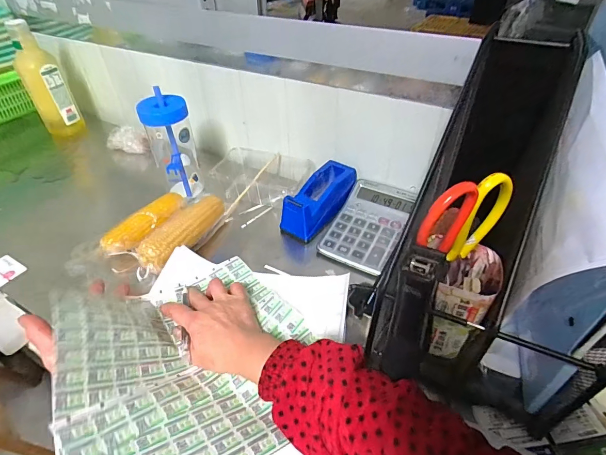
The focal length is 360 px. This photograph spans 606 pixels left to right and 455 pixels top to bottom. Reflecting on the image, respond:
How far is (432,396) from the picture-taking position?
15.72 inches

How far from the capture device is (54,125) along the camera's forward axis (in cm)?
82.7

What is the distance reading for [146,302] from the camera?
484 mm

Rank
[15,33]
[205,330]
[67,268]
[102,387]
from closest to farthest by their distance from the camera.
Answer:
[102,387] → [205,330] → [67,268] → [15,33]

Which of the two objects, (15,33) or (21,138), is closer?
(15,33)

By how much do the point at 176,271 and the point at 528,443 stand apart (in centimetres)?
46.5

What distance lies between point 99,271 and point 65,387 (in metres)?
0.21

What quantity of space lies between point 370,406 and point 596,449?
208 millimetres

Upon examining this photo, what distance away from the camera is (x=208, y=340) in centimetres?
39.7

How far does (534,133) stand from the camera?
38.4cm

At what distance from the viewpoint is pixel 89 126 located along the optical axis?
0.96 m

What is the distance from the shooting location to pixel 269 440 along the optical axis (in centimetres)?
35.3

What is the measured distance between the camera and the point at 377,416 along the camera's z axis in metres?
0.29

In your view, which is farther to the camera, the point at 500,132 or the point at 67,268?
the point at 67,268

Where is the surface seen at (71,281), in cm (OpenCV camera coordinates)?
(-33.1, 7.7, 50.8)

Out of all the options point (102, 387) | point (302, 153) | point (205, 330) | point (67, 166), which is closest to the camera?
point (102, 387)

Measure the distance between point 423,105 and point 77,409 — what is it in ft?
1.71

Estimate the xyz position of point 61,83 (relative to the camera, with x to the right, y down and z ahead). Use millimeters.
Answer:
(-542, -322, 796)

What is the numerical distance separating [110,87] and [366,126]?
2.129 ft

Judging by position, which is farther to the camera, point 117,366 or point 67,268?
point 67,268

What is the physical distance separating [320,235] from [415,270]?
29.2 centimetres

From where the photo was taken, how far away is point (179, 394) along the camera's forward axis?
0.37m

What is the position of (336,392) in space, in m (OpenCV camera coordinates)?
(0.030, 0.145, 0.313)
